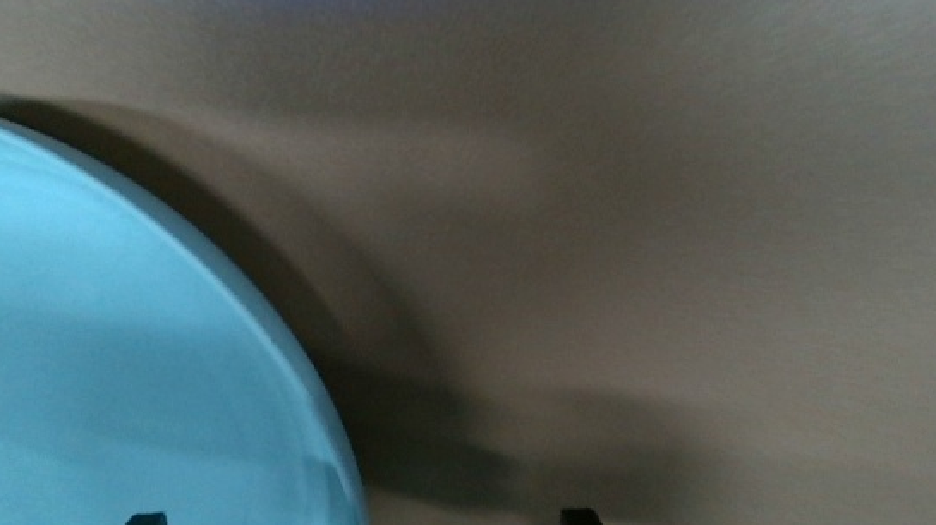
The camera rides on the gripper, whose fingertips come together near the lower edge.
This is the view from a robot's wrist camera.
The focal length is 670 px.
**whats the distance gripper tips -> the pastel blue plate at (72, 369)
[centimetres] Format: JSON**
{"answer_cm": 8.6}

